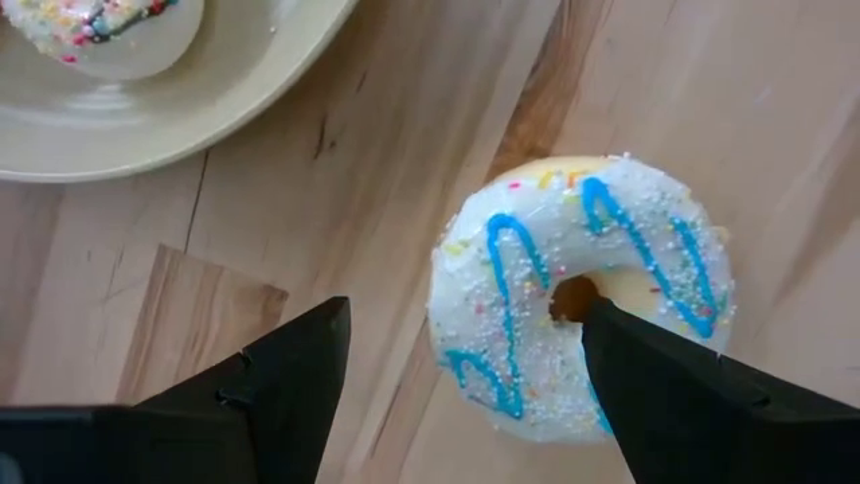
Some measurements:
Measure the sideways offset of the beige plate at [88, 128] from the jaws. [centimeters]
10.3 centimeters left

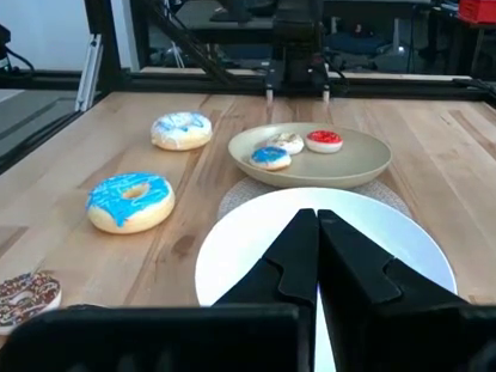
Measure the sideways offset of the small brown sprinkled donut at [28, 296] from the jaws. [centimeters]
19.6 centimeters left

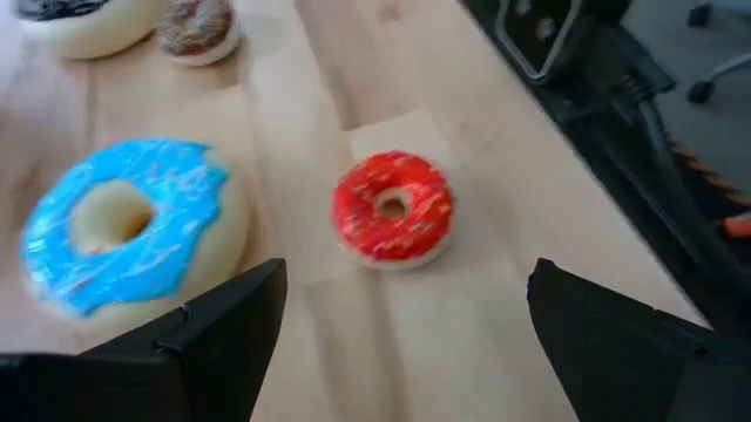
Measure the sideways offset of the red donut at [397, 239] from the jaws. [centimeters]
0.4 centimeters left

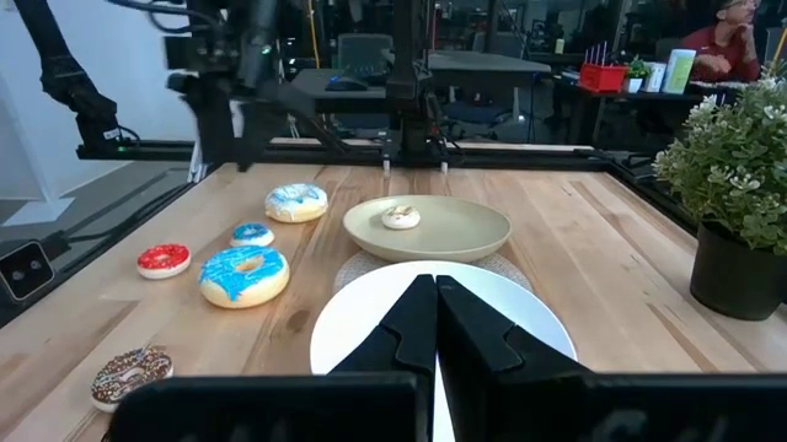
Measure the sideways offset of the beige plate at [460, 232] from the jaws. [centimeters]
6.2 centimeters right

